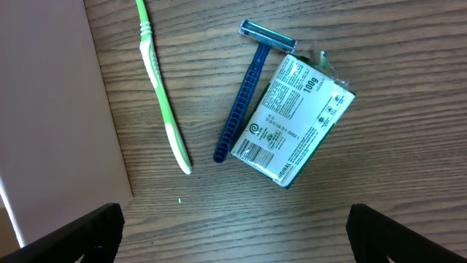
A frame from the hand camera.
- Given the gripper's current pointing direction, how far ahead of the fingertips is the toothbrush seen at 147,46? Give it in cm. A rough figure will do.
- 13 cm forward.
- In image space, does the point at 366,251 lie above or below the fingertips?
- The point at 366,251 appears below the fingertips in the 2D image.
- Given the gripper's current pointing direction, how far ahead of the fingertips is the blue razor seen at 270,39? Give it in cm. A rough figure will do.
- 11 cm forward.
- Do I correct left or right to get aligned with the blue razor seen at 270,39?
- Easy: right.
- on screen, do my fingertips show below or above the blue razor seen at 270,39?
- In the photo, the fingertips are below the blue razor seen at 270,39.
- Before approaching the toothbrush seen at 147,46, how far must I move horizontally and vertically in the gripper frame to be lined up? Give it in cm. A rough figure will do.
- Move 7 cm left and 5 cm up.
